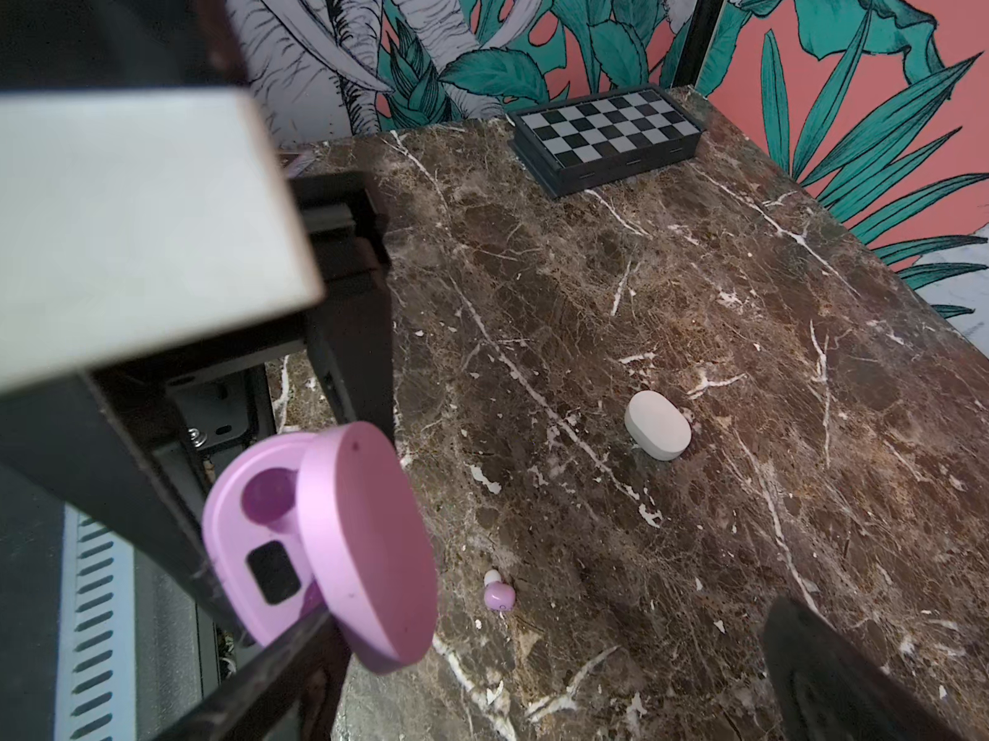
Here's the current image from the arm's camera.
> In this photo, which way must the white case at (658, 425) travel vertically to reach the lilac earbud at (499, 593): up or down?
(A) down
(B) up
(A) down
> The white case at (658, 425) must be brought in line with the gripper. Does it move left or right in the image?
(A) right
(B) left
(B) left
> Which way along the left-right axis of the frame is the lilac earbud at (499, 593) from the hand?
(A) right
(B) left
(B) left
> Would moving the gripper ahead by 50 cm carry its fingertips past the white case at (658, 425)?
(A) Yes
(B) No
(A) Yes
